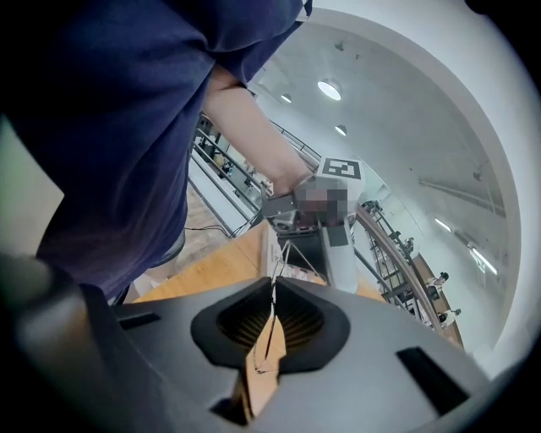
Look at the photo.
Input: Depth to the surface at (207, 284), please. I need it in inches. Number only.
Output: 9.5
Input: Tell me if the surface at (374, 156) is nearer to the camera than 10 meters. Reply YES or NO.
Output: YES
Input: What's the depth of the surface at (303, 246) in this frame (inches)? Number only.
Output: 6.9
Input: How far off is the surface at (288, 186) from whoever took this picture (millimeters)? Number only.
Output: 201
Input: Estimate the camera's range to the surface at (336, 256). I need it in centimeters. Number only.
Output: 12.6
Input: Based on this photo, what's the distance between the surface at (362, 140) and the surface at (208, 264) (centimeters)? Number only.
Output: 653.9
